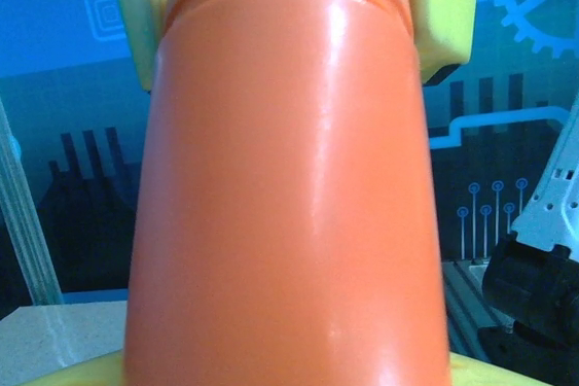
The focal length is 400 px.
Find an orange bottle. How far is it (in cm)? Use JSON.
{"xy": [287, 344], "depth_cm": 4.8}
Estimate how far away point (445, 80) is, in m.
0.605
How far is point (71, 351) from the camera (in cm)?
57.1
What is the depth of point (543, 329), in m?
0.324
